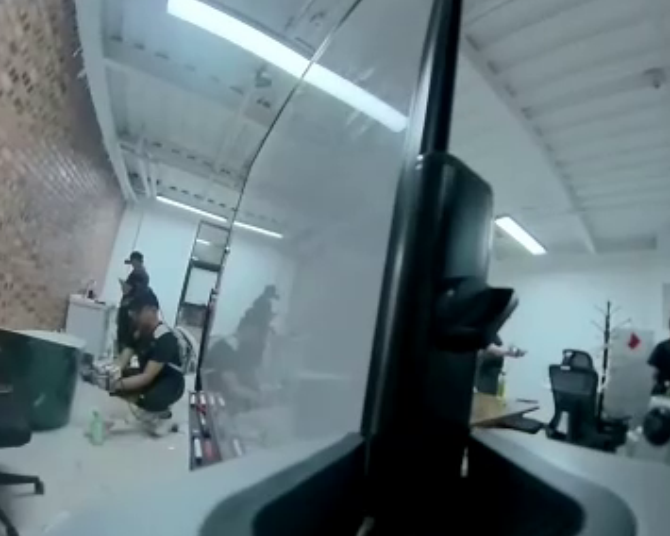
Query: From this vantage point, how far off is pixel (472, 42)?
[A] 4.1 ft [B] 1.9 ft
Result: [A] 4.1 ft
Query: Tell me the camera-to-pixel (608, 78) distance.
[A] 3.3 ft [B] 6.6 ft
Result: [A] 3.3 ft
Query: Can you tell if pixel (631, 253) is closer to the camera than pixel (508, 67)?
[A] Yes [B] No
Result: [B] No
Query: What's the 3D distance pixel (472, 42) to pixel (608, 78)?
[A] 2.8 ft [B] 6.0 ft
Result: [A] 2.8 ft
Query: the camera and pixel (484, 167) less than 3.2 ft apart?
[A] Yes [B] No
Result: [B] No
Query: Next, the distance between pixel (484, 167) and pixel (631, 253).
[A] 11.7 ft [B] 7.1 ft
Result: [B] 7.1 ft
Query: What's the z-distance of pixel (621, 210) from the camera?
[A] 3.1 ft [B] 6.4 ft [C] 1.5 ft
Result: [B] 6.4 ft
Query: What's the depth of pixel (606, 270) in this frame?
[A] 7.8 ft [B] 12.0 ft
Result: [A] 7.8 ft
